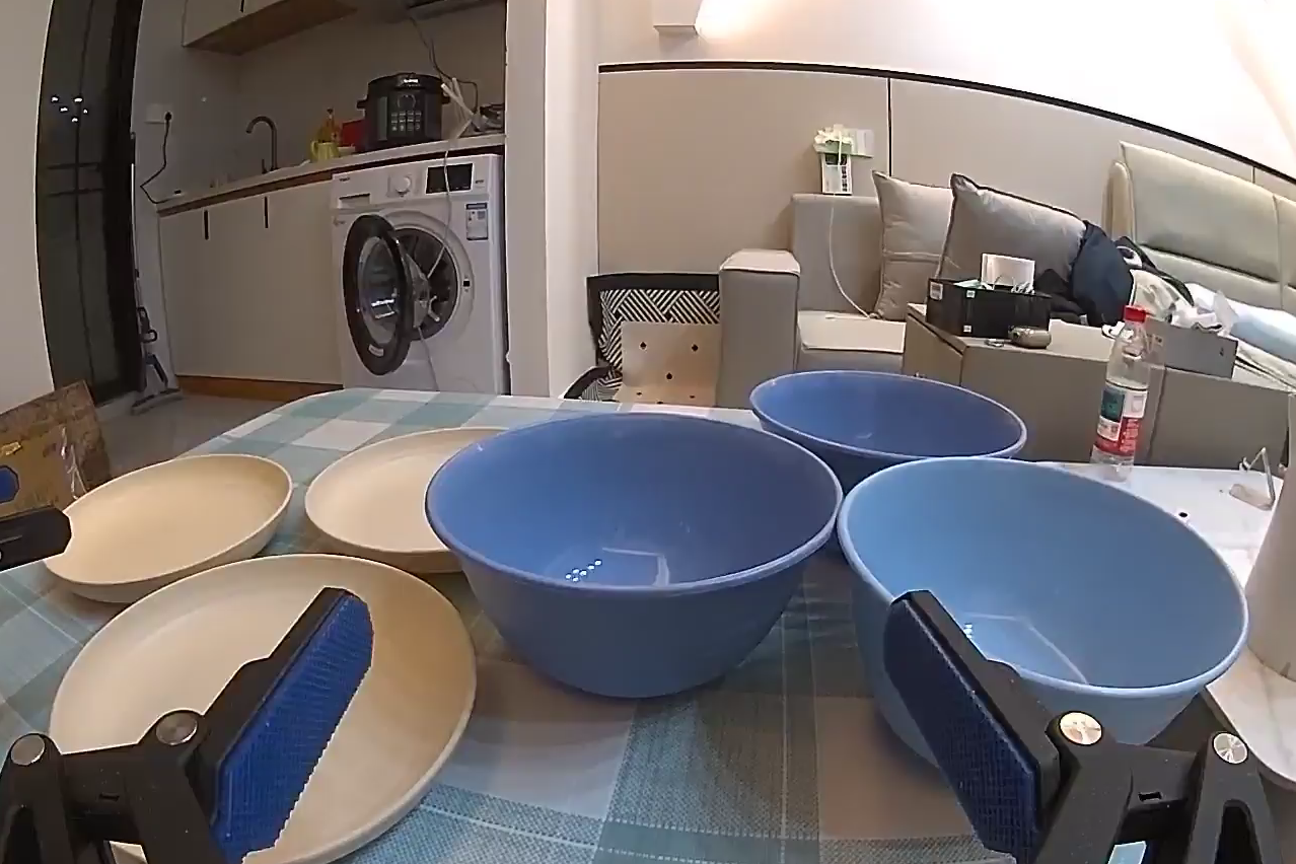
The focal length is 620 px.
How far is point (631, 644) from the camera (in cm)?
18.8
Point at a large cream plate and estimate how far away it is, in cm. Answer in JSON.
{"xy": [364, 501], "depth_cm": 40.9}
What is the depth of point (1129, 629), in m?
0.18
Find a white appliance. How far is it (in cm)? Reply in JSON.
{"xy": [409, 213], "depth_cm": 172.1}
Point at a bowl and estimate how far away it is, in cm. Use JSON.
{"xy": [635, 552], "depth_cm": 30.9}
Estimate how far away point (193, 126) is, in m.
2.15
